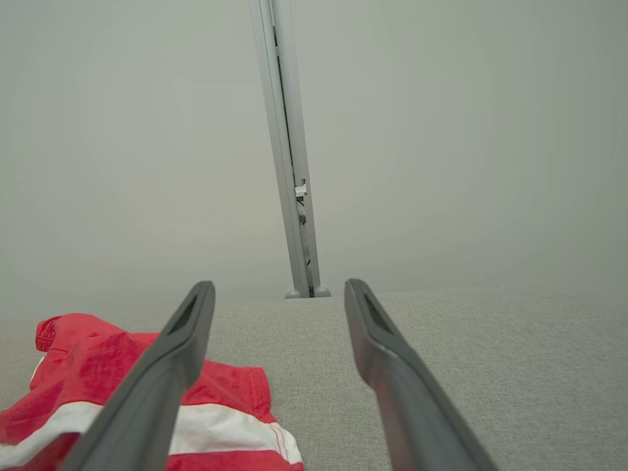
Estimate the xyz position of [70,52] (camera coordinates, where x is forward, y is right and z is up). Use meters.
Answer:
(0.590, -0.495, 0.376)

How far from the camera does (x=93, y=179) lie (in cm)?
68.2

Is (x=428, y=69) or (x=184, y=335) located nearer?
(x=184, y=335)

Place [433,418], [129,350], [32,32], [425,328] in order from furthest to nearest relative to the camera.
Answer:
[32,32] > [425,328] > [129,350] > [433,418]

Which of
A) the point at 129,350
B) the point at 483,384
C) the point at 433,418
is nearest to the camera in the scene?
the point at 433,418

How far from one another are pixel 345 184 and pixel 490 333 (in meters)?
0.408

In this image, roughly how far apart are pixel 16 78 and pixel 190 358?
88.2cm

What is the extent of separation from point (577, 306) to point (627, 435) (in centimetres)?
21.4

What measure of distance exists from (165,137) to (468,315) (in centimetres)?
63.8

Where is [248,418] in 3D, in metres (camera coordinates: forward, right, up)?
(0.234, -0.048, -0.135)

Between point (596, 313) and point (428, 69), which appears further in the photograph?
point (428, 69)

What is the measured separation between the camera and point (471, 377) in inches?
12.15

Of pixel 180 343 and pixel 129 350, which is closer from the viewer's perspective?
pixel 180 343

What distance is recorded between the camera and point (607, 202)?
26.98 inches

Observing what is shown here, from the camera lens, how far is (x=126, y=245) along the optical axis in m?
0.739

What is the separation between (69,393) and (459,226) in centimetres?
71.4

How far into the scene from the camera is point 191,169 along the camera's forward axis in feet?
2.231

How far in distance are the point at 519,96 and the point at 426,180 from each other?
214 millimetres

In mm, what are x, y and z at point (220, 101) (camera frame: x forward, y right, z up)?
(635, -189, 273)

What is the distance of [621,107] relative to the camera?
0.624 metres

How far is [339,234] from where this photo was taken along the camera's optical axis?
0.738 metres

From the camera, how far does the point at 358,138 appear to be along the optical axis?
0.664 m

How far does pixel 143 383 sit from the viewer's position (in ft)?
0.215
